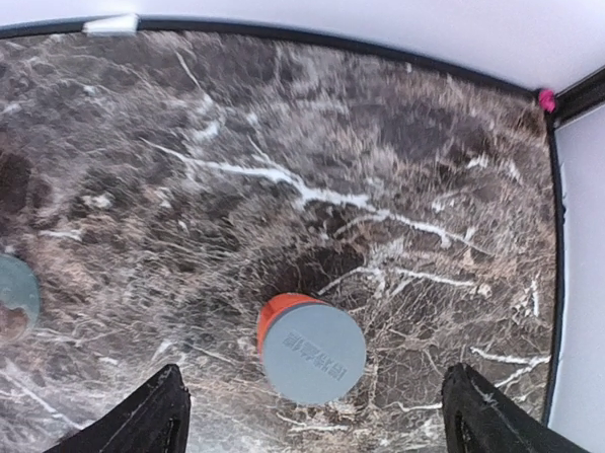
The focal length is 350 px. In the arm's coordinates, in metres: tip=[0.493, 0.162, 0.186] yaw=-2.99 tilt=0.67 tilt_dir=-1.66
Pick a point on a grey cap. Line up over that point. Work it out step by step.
Grey cap: at (314, 356)
Going straight down, the gripper lands at: (291, 347)
Offset right in the picture ~ 0.011 m
Offset up in the picture ~ -0.005 m
Picture right, in the arm's axes = (cos(yaw), sin(yaw)) = (cos(-2.99), sin(-2.99)) = (-0.989, -0.151)
Picture up, in the arm's axes = (-sin(yaw), cos(yaw)) = (0.151, -0.989)
Move = offset right * picture right + offset up * picture up = 0.011 * (-0.989, -0.151) + (-0.005) * (0.151, -0.989) = (-0.012, 0.003) m
Goal = tip + move = (0.493, 0.162) + (-0.012, 0.003) = (0.481, 0.165) m
Distance to move = sqrt((-0.012)**2 + 0.003**2) = 0.012 m
Lined up before the move (within 0.02 m)? 0.012 < 0.02, so yes
